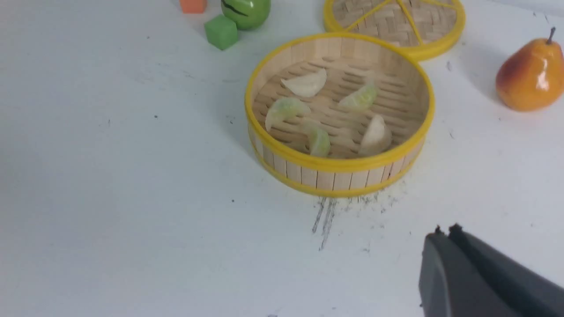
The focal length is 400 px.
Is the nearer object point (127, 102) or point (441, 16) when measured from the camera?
point (127, 102)

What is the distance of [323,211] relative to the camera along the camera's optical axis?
452 millimetres

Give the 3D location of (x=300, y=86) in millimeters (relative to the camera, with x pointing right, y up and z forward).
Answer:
(13, 102, 507)

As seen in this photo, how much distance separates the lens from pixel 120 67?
2.011 ft

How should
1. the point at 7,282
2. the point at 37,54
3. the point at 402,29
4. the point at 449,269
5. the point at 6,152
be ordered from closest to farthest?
the point at 449,269, the point at 7,282, the point at 6,152, the point at 402,29, the point at 37,54

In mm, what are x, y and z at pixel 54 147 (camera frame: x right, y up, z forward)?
(-306, 25, 521)

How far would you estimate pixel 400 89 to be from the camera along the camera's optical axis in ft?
1.703

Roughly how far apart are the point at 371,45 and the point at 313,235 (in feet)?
0.870

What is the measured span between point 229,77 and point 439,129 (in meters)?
0.303

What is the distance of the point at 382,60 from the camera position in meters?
0.531

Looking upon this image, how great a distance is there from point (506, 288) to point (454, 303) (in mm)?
13

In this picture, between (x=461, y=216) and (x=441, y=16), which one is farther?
(x=441, y=16)

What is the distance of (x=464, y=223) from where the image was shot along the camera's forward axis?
1.437 feet

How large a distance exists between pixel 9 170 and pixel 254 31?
40.1 centimetres

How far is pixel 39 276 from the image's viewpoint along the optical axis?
41.8 centimetres

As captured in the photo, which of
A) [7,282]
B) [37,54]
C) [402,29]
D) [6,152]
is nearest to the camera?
[7,282]

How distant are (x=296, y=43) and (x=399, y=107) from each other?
0.159m

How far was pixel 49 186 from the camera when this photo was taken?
1.590 feet

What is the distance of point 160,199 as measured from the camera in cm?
46.9

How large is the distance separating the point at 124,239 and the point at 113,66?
304mm

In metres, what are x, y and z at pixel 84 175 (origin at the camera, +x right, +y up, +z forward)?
(-0.252, -0.012, 0.492)

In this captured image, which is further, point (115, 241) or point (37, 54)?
point (37, 54)

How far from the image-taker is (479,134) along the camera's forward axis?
20.17 inches
